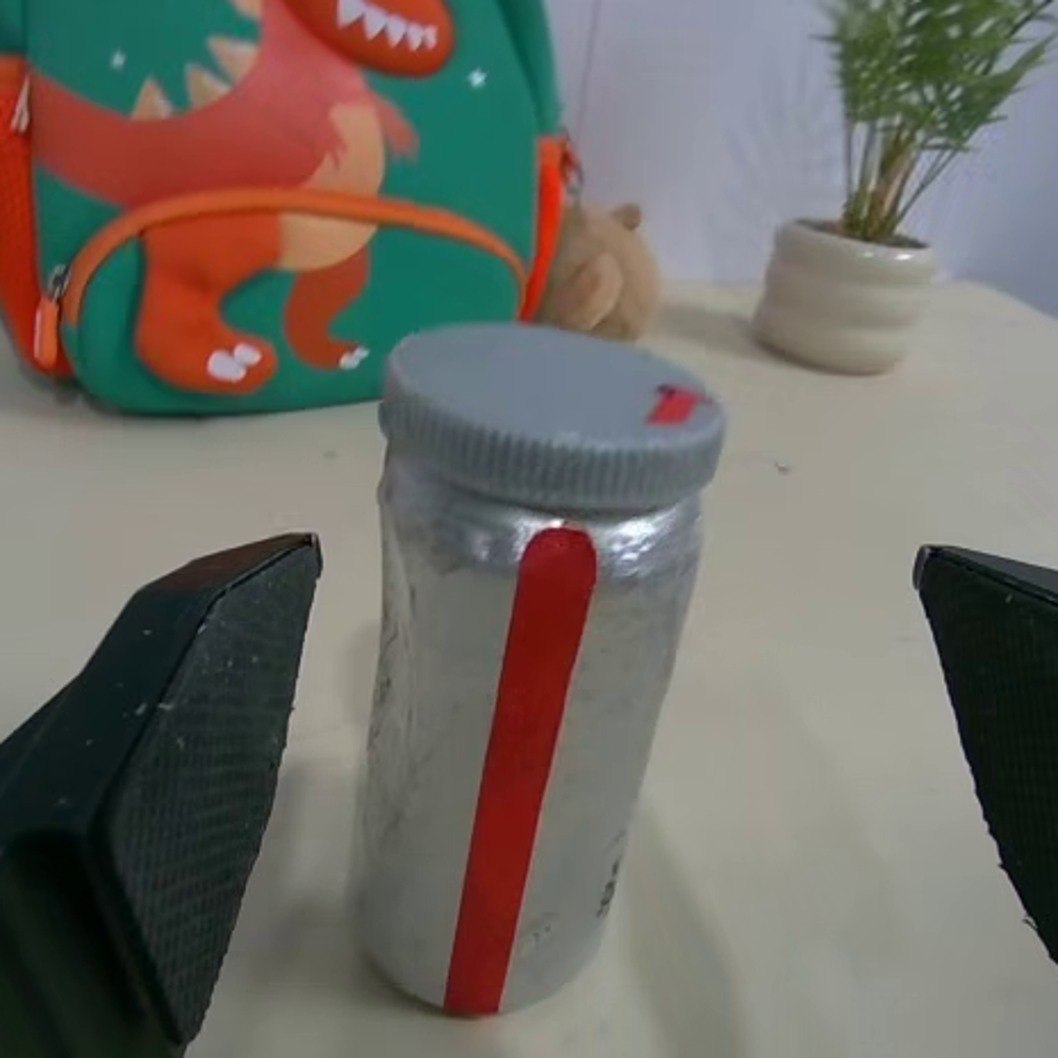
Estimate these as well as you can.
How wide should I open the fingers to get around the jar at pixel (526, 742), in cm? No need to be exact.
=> Roughly 4 cm.
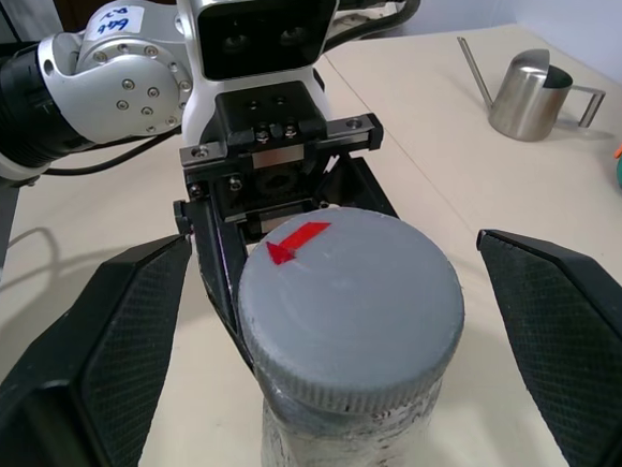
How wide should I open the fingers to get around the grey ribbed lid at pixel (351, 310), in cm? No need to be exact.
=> Roughly 5 cm.
